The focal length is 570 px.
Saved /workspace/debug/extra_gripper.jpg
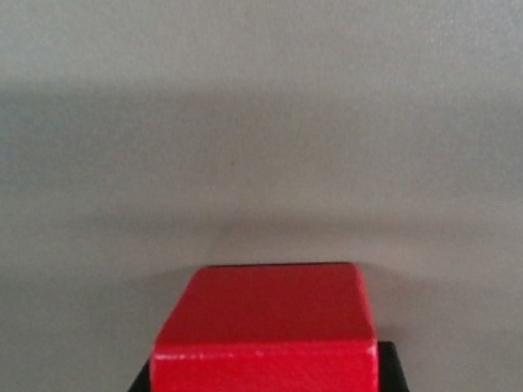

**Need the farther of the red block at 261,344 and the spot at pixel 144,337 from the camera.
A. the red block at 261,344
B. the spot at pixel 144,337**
B

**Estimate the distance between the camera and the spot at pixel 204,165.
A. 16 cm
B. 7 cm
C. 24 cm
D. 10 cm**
A

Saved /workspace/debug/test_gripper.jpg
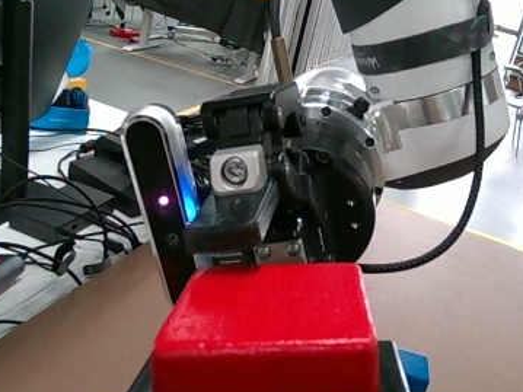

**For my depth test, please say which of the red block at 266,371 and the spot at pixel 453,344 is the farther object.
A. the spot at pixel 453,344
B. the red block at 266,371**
A

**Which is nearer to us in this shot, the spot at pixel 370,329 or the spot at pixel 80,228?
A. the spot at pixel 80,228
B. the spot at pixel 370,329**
B

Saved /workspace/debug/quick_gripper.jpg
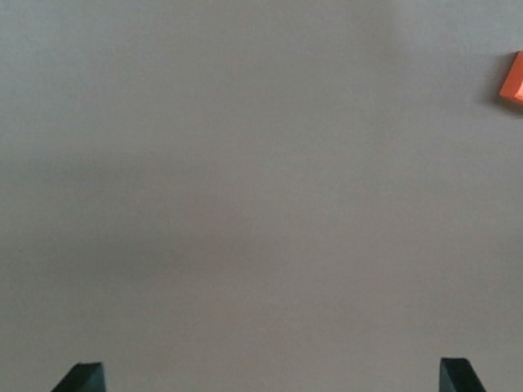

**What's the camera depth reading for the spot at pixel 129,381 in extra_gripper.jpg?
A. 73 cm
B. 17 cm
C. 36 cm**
B

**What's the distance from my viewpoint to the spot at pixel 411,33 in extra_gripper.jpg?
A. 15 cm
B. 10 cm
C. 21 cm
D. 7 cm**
A

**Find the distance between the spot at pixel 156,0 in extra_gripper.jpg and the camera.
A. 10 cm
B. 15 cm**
B

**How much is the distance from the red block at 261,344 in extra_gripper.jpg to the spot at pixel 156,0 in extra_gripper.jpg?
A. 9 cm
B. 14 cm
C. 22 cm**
A

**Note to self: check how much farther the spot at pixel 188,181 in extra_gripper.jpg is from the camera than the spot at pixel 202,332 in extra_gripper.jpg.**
3 cm.

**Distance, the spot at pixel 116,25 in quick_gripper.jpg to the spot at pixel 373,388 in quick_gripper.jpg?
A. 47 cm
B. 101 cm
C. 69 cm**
A

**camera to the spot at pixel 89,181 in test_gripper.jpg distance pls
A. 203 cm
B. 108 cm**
B

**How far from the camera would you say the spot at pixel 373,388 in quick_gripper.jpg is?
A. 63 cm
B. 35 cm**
A

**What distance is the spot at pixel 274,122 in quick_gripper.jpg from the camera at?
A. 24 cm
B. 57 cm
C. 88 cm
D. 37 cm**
B

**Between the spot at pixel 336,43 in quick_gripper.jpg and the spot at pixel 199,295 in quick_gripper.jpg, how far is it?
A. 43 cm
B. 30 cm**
B

